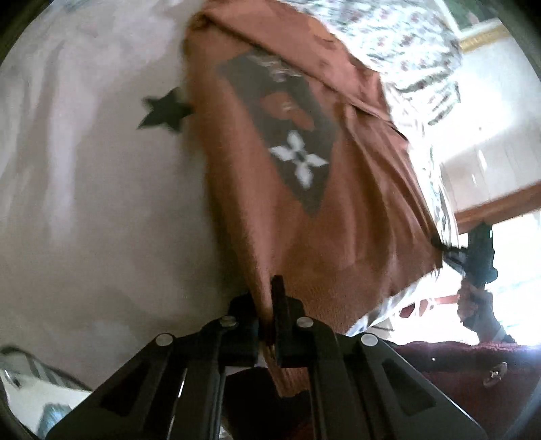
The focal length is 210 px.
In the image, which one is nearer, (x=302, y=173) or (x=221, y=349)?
(x=221, y=349)

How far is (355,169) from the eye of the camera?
221 mm

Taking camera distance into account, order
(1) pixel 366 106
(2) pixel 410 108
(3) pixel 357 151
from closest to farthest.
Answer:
1. (3) pixel 357 151
2. (1) pixel 366 106
3. (2) pixel 410 108

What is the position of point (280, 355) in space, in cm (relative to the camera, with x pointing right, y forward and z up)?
(0.5, 6.5, -4.6)

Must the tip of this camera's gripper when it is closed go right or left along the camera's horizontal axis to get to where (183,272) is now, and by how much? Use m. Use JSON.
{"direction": "left", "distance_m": 0.049}

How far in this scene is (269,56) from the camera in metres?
0.204

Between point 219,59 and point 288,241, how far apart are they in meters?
0.189

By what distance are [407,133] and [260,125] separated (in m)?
0.562

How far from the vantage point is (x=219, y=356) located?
0.061 m

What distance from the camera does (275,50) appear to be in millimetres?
211

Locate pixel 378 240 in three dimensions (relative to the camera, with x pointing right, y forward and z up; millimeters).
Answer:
(111, 187, -14)

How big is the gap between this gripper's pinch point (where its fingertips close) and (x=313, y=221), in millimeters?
62

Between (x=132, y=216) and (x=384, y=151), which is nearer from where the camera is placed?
(x=132, y=216)

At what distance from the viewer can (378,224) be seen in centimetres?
19.7

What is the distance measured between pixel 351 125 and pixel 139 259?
30.2 centimetres

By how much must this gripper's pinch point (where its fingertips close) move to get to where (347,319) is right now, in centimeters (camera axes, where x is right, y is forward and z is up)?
(6.0, 0.6, -3.4)

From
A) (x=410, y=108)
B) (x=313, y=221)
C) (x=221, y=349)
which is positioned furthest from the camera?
(x=410, y=108)

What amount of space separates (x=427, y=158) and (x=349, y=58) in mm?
474

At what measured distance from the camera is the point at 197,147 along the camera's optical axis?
0.131 m

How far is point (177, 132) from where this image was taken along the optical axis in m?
0.130

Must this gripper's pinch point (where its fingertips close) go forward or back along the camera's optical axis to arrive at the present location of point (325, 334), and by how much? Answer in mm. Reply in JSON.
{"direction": "back", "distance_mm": 63}

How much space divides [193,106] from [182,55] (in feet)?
0.281

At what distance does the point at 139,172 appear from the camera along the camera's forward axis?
111mm

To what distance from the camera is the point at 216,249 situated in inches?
5.07

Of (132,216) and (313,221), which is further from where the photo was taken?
(313,221)

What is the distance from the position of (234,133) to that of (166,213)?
7.2 cm

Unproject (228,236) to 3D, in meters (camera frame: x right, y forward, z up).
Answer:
(-0.025, 0.133, -0.006)
